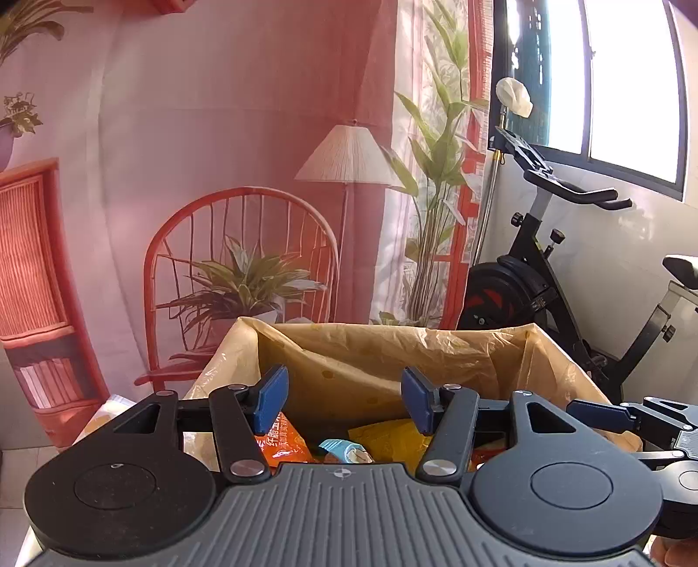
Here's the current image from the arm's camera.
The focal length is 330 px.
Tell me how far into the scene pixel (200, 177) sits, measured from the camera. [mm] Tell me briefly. The z-distance from the camera to pixel (200, 177) is 486 mm.
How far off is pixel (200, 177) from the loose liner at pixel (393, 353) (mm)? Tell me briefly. The straight-line distance between the loose liner at pixel (393, 353) and pixel (200, 177) is 424 mm.
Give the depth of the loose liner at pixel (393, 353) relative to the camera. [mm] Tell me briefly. The loose liner at pixel (393, 353) sits 306 mm from the camera.
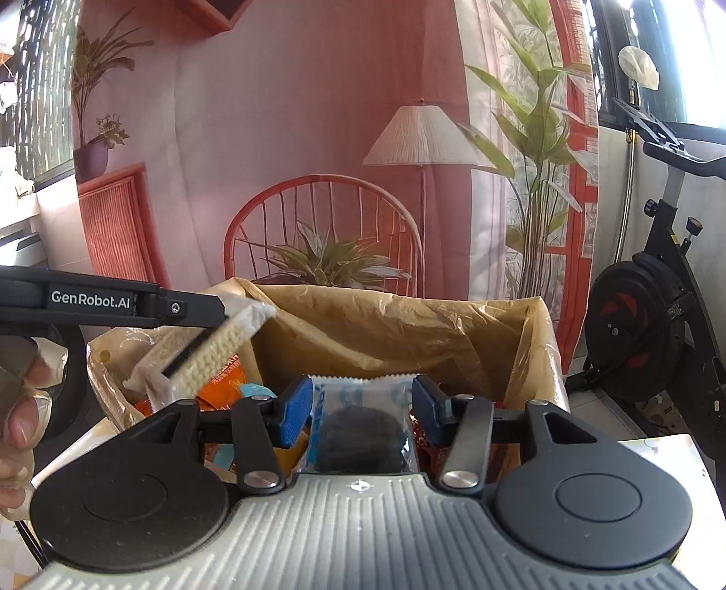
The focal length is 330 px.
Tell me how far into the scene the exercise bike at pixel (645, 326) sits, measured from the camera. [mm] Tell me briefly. The z-distance from the camera to the exercise bike at pixel (645, 326) is 773 mm.
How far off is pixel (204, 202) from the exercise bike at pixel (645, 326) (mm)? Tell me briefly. The straight-line distance between the exercise bike at pixel (645, 326) and pixel (204, 202) is 1233 mm.
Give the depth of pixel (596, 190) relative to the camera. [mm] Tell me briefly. Pixel (596, 190) sits 690 mm from the camera.
